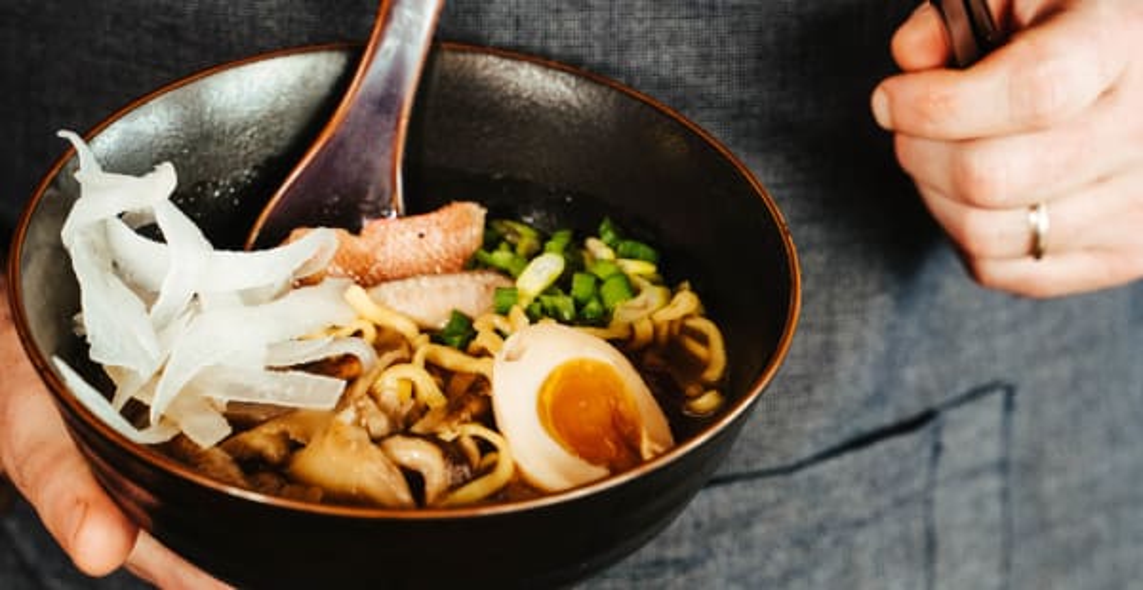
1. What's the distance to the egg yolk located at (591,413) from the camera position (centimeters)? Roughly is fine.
45 centimeters.
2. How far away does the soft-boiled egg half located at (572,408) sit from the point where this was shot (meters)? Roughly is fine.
0.45 meters.
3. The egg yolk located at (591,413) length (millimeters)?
33 millimeters.
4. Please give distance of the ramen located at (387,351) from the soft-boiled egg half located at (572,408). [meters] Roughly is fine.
0.06 meters.
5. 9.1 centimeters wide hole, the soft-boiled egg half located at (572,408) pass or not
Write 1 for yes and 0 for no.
1
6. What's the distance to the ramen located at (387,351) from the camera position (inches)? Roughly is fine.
19 inches.
